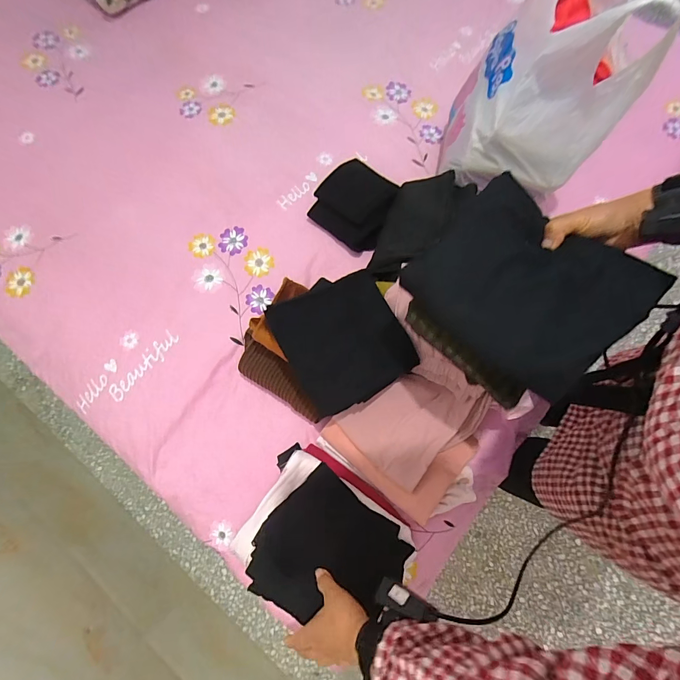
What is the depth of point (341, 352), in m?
0.580
